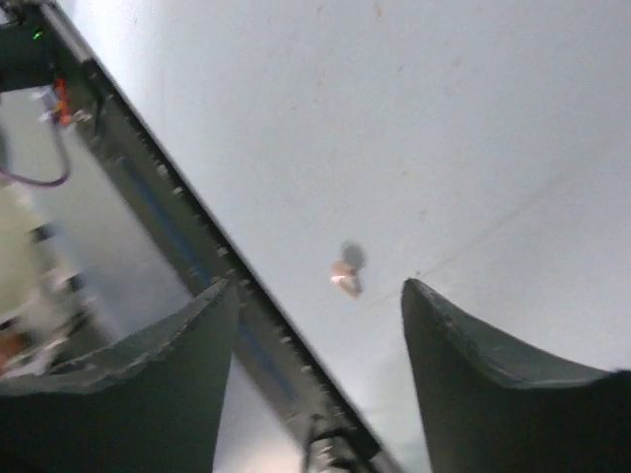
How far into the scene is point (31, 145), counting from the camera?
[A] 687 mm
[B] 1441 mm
A

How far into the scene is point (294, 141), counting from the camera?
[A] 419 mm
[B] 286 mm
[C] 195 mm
B

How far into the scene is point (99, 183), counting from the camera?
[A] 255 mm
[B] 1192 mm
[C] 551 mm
C

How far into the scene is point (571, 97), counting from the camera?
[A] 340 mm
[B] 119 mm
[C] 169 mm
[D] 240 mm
C

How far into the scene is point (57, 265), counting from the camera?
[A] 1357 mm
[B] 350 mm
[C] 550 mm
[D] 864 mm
D

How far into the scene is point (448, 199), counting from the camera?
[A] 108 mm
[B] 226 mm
B

